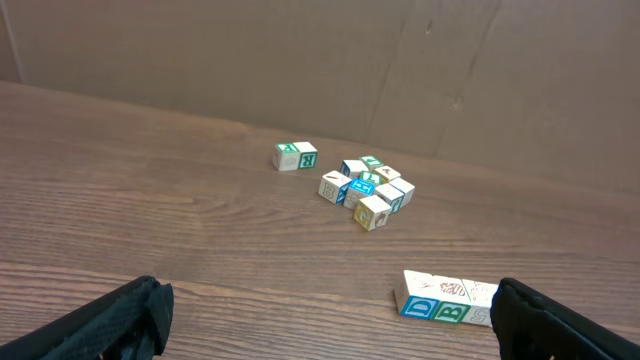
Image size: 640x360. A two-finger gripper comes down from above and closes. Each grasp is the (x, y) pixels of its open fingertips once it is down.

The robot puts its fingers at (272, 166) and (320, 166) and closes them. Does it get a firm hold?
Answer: Yes

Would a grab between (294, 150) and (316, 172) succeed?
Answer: Yes

